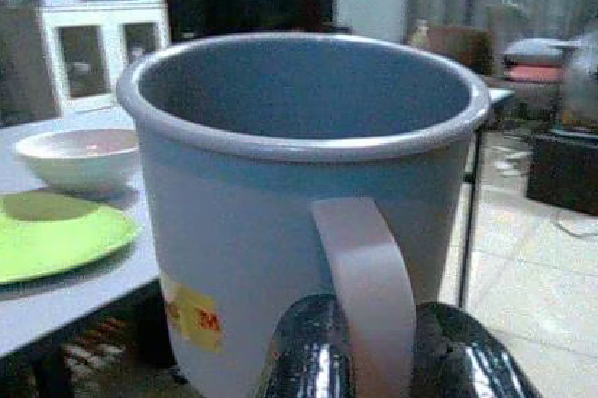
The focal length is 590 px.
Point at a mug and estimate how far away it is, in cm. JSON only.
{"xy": [301, 212], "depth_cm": 10.9}
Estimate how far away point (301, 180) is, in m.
0.106
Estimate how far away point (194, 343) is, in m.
0.143
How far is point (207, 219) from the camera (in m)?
0.118
